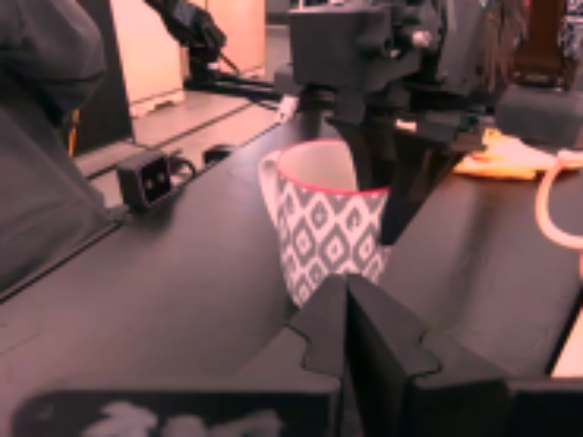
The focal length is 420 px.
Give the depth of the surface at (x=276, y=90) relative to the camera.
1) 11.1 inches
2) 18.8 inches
1
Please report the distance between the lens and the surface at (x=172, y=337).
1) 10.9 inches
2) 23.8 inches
1
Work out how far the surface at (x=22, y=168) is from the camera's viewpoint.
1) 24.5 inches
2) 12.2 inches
1
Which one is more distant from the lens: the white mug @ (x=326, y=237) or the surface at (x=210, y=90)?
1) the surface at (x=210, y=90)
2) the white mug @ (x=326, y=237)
1
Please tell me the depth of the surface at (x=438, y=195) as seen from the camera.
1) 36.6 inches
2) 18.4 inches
2
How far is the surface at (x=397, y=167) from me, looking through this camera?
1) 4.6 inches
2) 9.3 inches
2
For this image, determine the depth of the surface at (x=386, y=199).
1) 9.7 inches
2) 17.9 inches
1
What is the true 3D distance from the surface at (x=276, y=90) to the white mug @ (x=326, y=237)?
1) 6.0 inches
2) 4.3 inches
2
